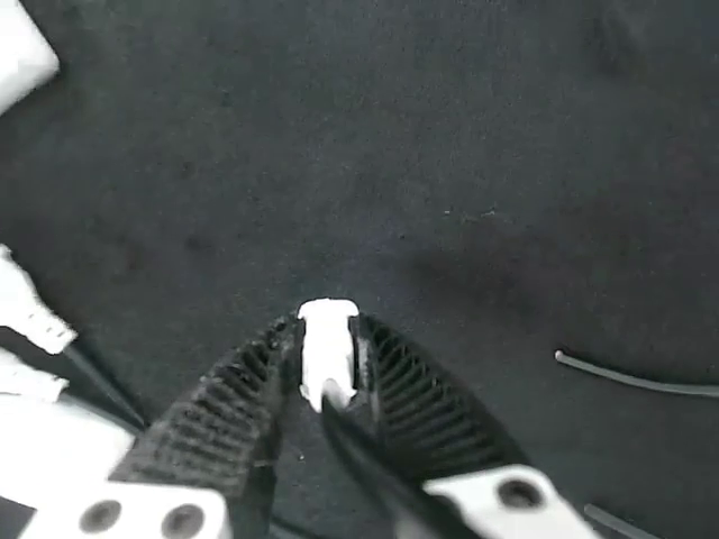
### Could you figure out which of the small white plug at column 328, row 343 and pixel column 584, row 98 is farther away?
pixel column 584, row 98

